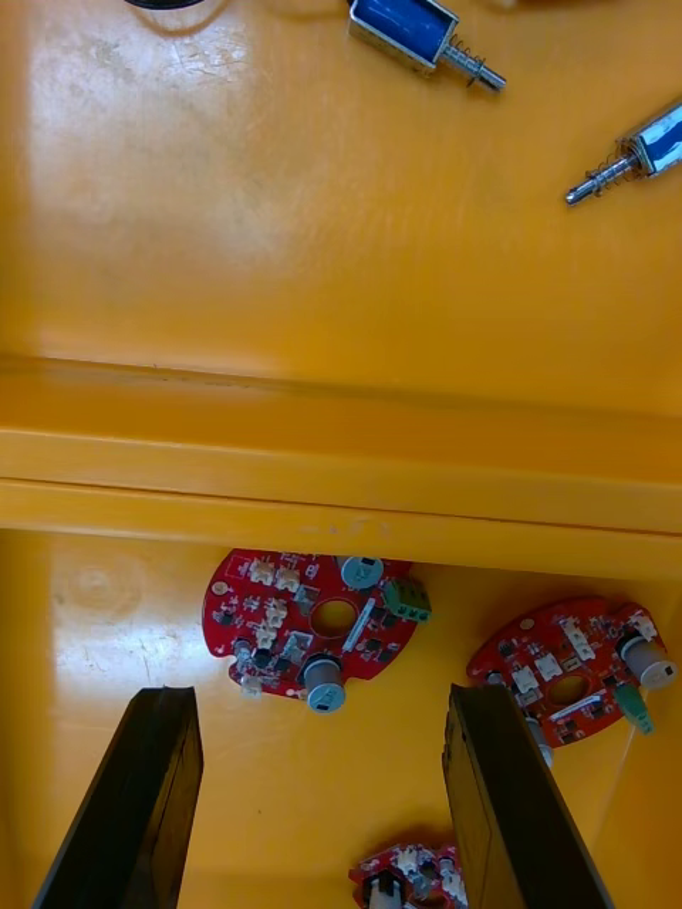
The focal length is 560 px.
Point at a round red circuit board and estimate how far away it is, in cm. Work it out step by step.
Pixel: (259, 604)
Endpoints: (204, 618), (411, 634)
Apparent size = sqrt((411 - 204)^2 + (634 - 618)^2) = 208 px
Actual size ≈ 8.8 cm
Depth = focal length * actual size / apparent size = 560 * 8.8 / 208 = 23.7 cm
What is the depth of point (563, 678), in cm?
24.4
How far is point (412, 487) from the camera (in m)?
0.155
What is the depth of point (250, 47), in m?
0.177
